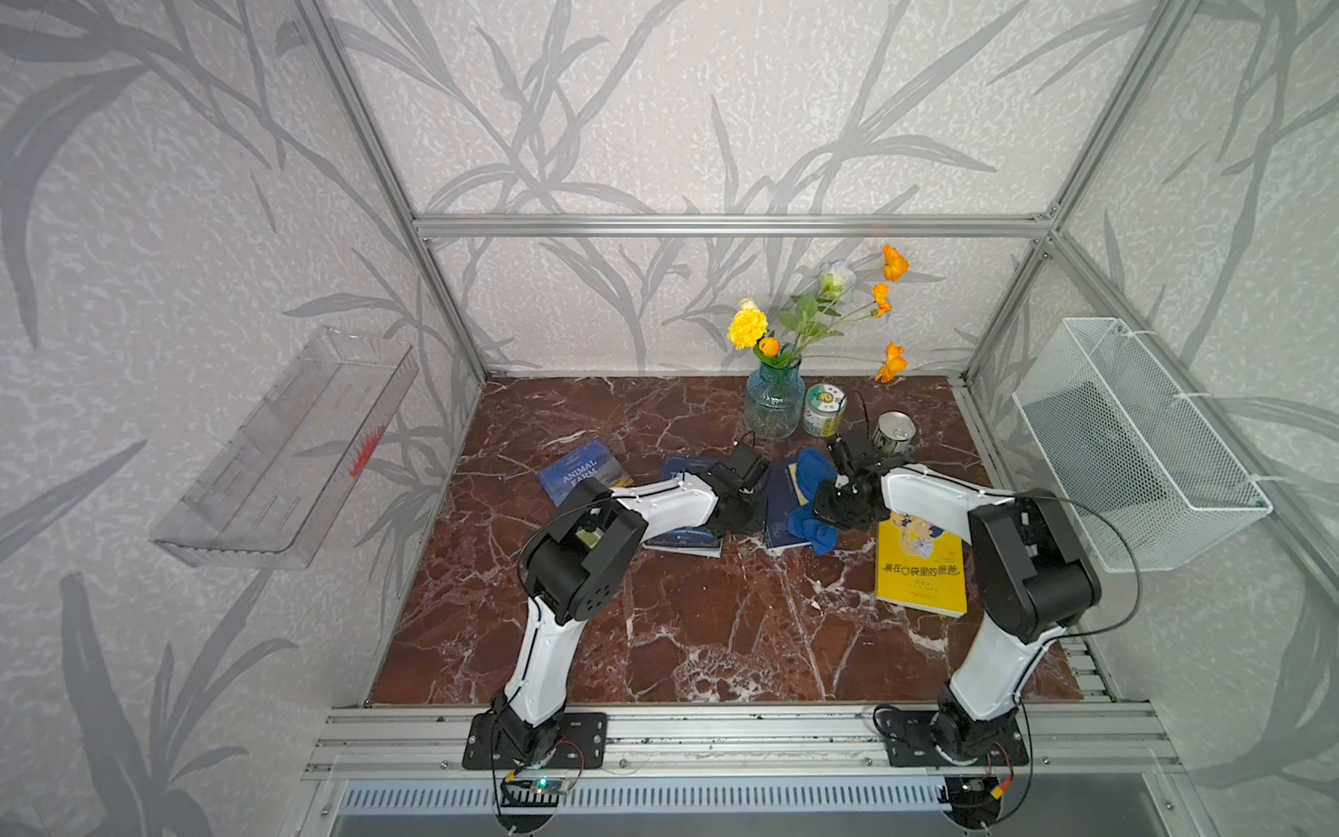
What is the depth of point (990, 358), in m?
1.201
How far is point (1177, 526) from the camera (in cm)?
61.5
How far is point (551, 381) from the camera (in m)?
1.238
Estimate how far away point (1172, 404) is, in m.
0.707
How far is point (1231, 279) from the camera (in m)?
0.663
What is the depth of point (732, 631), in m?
0.857
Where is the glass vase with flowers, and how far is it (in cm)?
(775, 395), 104.2 cm
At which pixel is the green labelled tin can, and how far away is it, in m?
(826, 401), 1.068 m
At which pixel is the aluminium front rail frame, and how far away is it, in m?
(1072, 743), 0.773 m
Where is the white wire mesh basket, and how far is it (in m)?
(1174, 499), 0.601 m
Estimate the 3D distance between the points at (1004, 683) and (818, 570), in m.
0.372
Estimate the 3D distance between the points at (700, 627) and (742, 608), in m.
0.078
